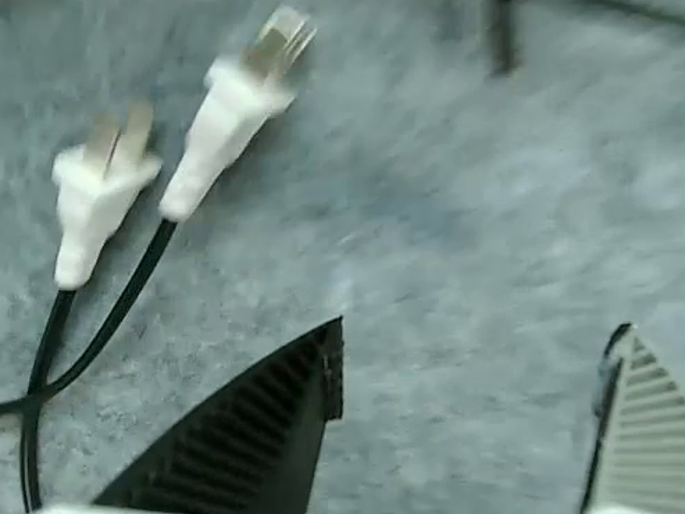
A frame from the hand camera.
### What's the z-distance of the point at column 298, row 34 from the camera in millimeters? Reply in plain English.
The camera is 141 mm from the point at column 298, row 34.

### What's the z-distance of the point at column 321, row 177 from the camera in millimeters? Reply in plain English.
The camera is 150 mm from the point at column 321, row 177.

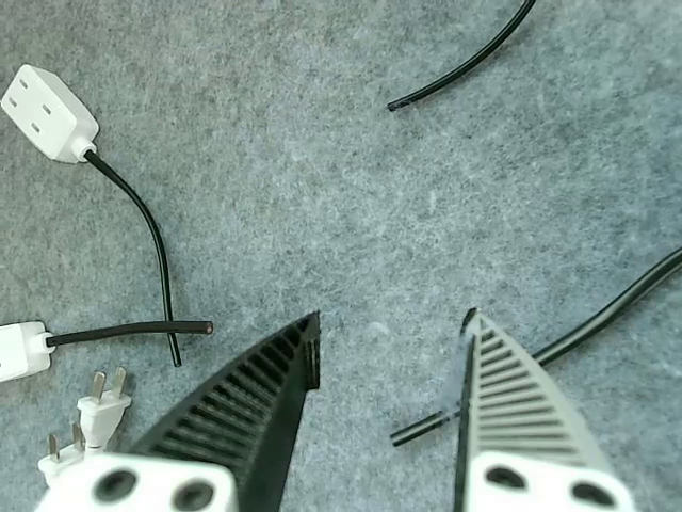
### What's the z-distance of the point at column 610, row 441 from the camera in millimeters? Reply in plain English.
The camera is 164 mm from the point at column 610, row 441.

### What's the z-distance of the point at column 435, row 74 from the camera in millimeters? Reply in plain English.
The camera is 190 mm from the point at column 435, row 74.

